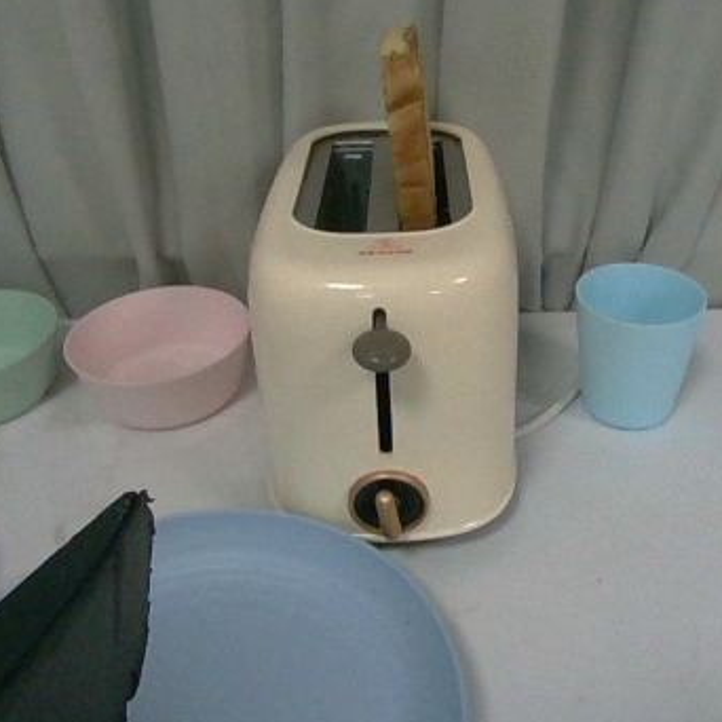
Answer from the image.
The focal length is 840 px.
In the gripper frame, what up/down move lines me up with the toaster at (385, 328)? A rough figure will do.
Down 12 cm
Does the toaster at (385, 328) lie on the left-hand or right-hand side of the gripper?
Left
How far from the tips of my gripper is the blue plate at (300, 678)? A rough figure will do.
Approximately 31 cm
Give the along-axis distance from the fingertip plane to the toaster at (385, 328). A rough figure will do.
Approximately 23 cm
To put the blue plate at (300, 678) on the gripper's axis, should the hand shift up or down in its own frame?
Down
